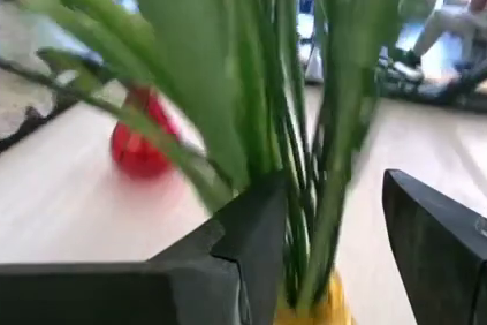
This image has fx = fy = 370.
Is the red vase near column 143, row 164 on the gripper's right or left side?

left

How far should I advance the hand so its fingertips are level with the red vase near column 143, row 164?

roughly 226mm

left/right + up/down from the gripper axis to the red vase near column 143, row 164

161mm to the left and 104mm down

